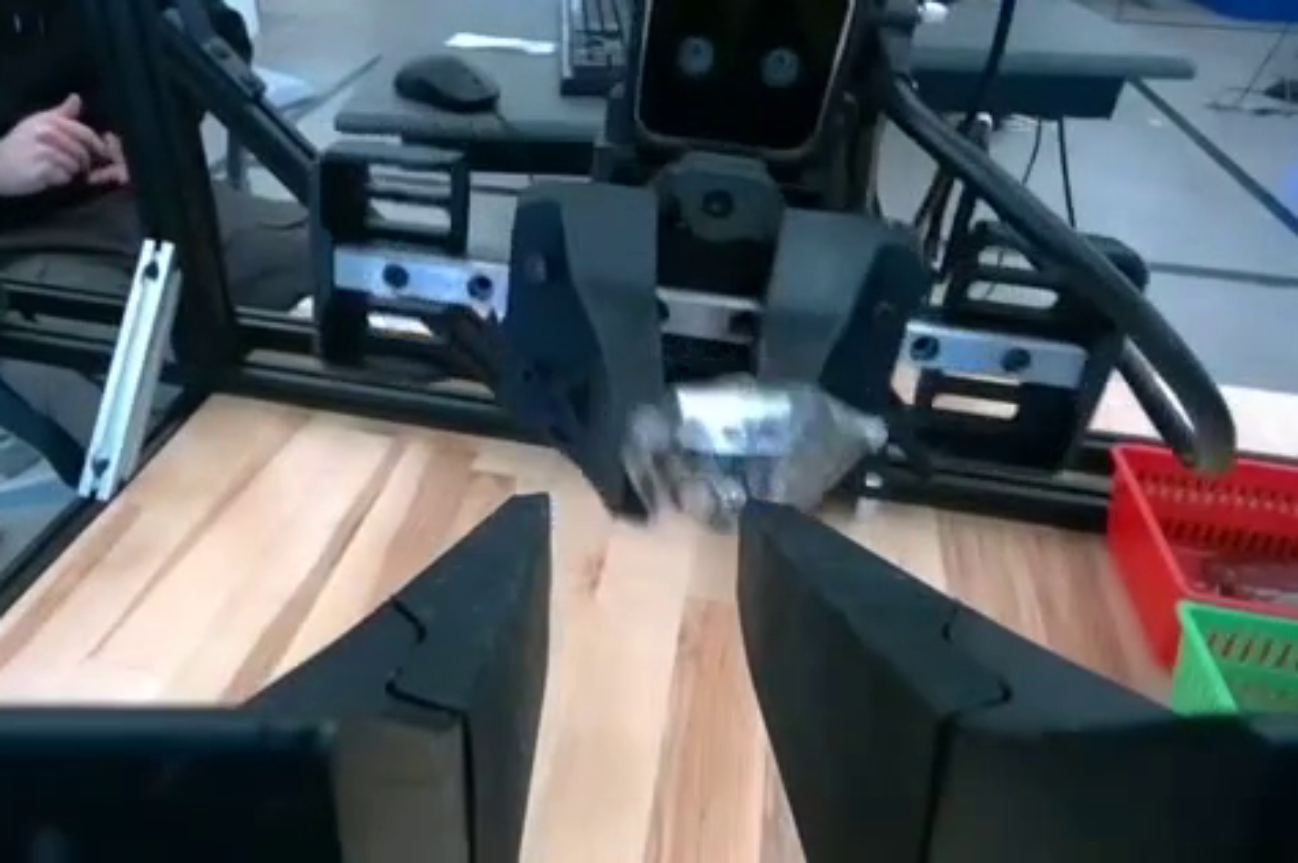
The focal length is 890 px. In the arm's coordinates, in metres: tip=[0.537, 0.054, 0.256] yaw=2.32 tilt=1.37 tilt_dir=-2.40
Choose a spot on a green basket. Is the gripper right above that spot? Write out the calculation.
Green basket: pixel (1261, 662)
Going straight down, the gripper lands: below the image
Offset right in the image ≈ 0.295 m
Offset up in the image ≈ 0.171 m
Image right, in the arm's axes = (cos(yaw), sin(yaw)) = (cos(2.32), sin(2.32)) = (-0.681, 0.732)
Image up, in the arm's axes = (-sin(yaw), cos(yaw)) = (-0.732, -0.681)
Move = offset right × image right + offset up × image up = 0.295 × (-0.681, 0.732) + 0.171 × (-0.732, -0.681) = (-0.326, 0.099) m
Target = tip + move = (0.537, 0.054) + (-0.326, 0.099) = (0.211, 0.153) m
Length of the move = √((-0.326)² + 0.099²) = 0.341 m
Lined up (within 0.02 m)? 0.341 ≥ 0.02, so no
